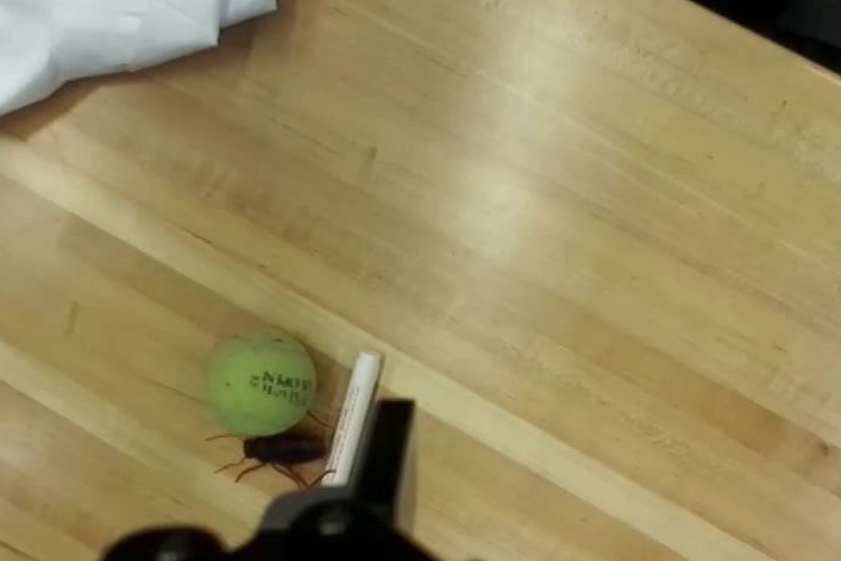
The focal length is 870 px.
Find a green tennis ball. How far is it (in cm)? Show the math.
Position in the image: (258, 382)
Edge pixels: (206, 384), (315, 384)
Size in the image = 315 − 206 = 109 px
Actual size ≈ 6.2 cm
Depth = focal length × actual size / size in the image = 870 × 6.2 / 109 = 49.5 cm
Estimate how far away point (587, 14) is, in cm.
49.7
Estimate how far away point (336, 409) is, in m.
0.557
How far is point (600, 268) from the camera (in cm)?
51.7
